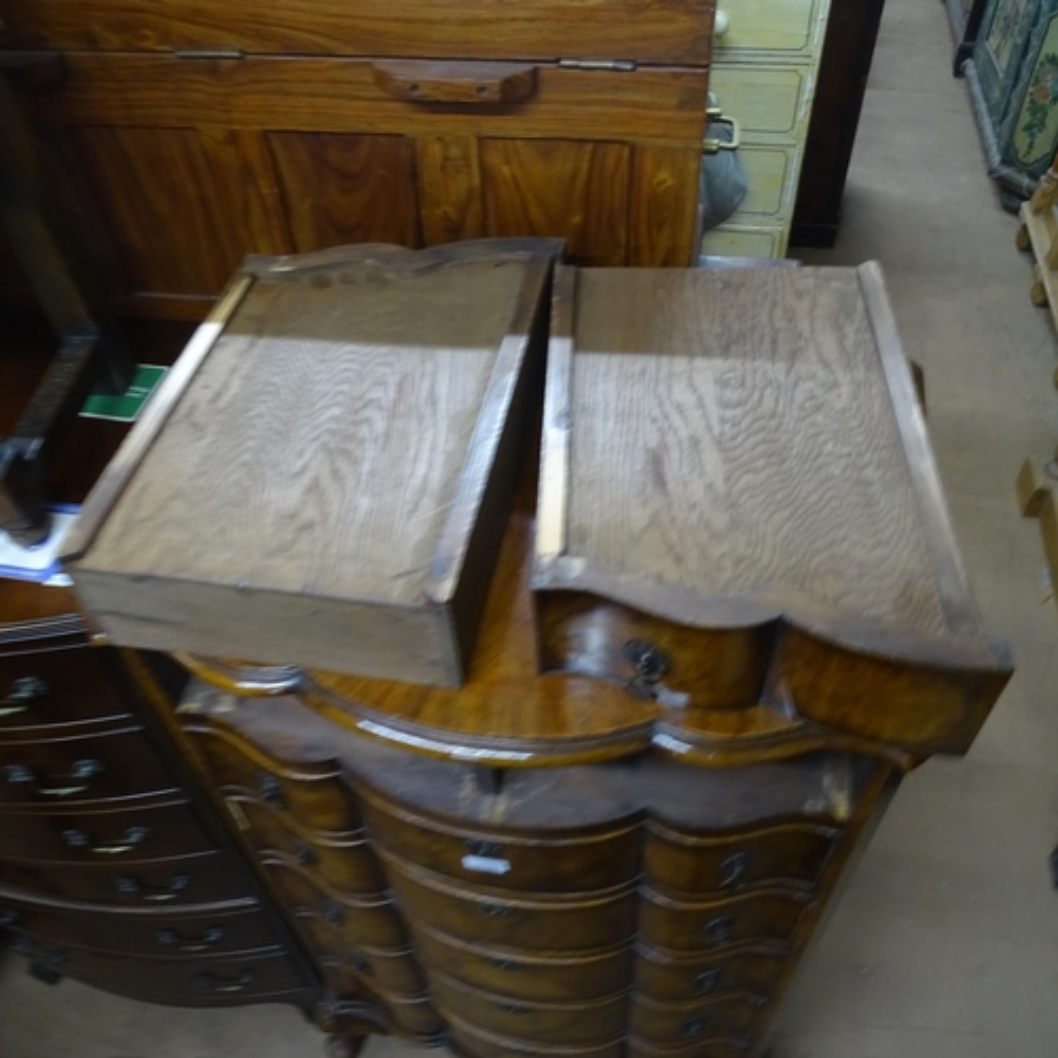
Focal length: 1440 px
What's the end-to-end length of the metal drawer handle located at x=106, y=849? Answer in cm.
Judging from the image, the metal drawer handle located at x=106, y=849 is about 9.5 centimetres long.
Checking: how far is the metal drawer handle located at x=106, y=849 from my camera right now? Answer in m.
The camera sees the metal drawer handle located at x=106, y=849 at a depth of 1.642 metres.
